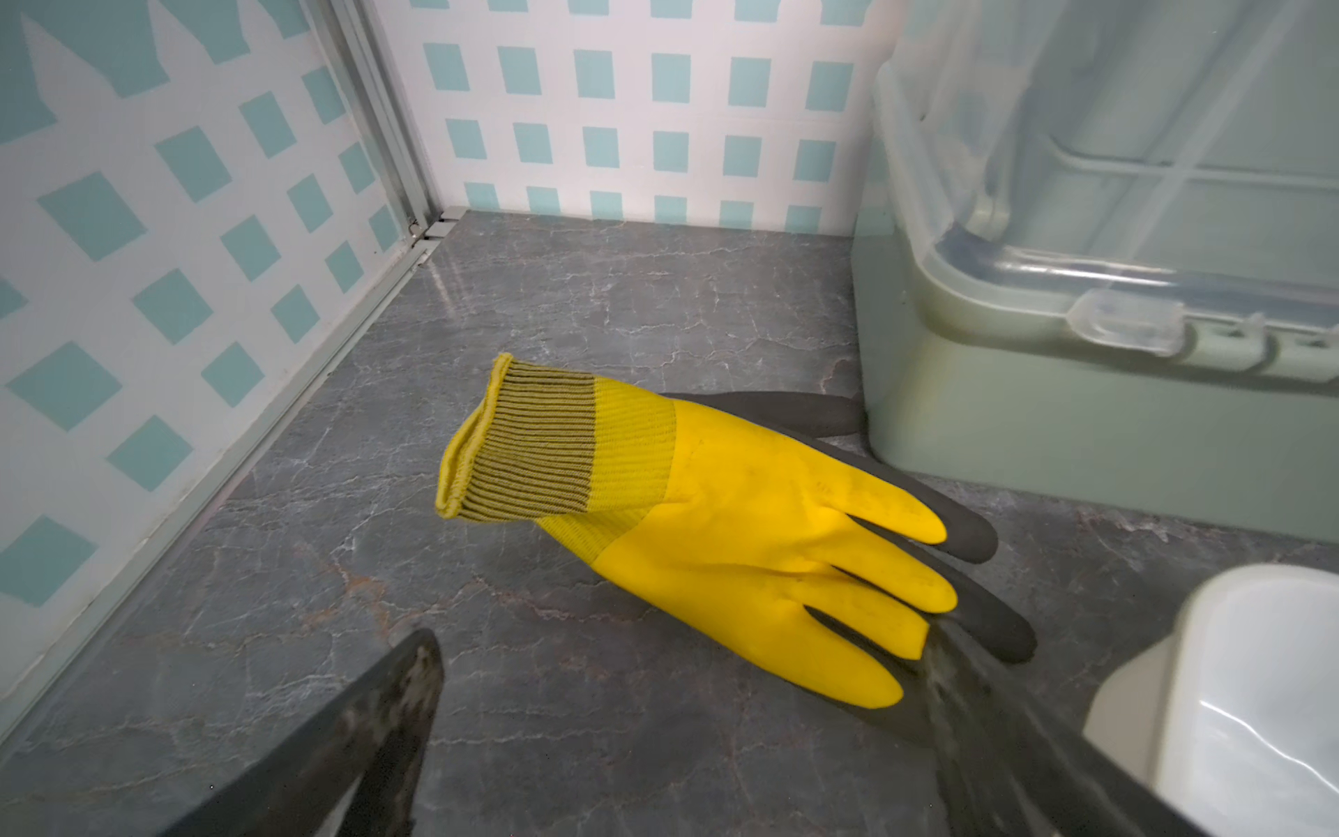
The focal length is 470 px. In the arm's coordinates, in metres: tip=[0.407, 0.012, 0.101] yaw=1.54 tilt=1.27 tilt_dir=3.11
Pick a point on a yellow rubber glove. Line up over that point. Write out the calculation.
Yellow rubber glove: pixel (694, 503)
Going straight down, the gripper lands at: (672, 769)
Offset right in the image ≈ 0.009 m
Offset up in the image ≈ 0.081 m
Image right, in the arm's axes = (cos(yaw), sin(yaw)) = (cos(1.54), sin(1.54)) = (0.031, 1.000)
Image up, in the arm's axes = (-sin(yaw), cos(yaw)) = (-1.000, 0.031)
Move = offset right · image right + offset up · image up = 0.009 · (0.031, 1.000) + 0.081 · (-1.000, 0.031) = (-0.081, 0.012) m
Target = tip + move = (0.407, 0.012) + (-0.081, 0.012) = (0.326, 0.024) m
Length of the move = √((-0.081)² + 0.012²) = 0.082 m
Lined up before moving (within 0.02 m)? 0.082 ≥ 0.02, so no
